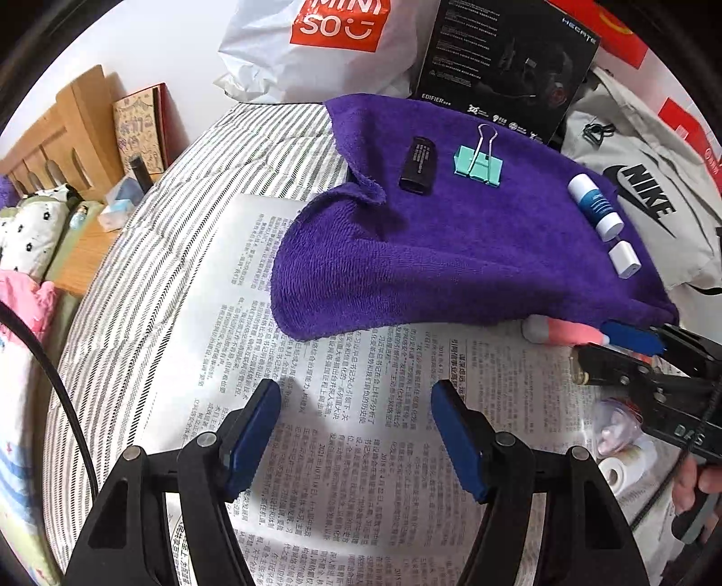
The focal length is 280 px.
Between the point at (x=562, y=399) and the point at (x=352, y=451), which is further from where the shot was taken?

point at (x=562, y=399)

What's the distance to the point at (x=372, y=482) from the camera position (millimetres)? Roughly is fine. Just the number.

104

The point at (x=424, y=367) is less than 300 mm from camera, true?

yes

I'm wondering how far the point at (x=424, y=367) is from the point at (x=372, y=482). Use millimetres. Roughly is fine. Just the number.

61

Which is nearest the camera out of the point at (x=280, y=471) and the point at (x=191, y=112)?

point at (x=280, y=471)

